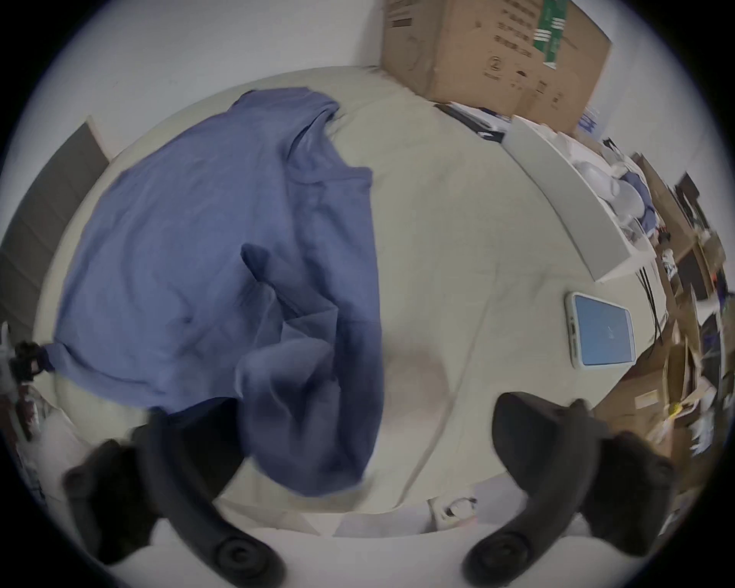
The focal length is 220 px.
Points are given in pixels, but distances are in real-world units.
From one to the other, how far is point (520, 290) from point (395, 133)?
0.247 m

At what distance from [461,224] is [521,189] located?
14.1cm

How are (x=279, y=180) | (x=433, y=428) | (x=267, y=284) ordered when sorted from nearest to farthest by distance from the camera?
(x=433, y=428)
(x=267, y=284)
(x=279, y=180)

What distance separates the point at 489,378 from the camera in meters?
0.128

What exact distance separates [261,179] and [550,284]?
12.13 inches

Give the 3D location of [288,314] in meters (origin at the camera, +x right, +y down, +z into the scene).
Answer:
(-0.052, 0.013, 0.138)

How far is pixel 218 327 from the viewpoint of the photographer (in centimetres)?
13.1

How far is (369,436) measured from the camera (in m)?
0.109

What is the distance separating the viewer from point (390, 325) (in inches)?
5.53

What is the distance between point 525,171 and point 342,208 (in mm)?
292

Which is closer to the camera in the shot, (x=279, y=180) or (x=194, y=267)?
(x=194, y=267)

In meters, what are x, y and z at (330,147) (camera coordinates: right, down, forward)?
(-0.042, -0.171, 0.214)

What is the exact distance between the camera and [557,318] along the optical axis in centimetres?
14.7

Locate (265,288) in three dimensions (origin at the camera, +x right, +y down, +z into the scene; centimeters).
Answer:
(-7.1, -0.4, 14.2)

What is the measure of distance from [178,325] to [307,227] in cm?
13.3

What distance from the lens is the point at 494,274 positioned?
0.528ft

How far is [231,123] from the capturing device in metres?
0.259

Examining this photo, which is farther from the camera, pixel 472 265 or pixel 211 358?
pixel 472 265

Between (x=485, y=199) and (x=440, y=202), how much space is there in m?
0.059

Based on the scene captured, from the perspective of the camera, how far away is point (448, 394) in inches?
4.89

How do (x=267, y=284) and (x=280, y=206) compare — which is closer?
(x=267, y=284)

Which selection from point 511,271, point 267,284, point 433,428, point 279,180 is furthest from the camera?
point 279,180

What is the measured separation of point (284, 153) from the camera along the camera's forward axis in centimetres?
20.8
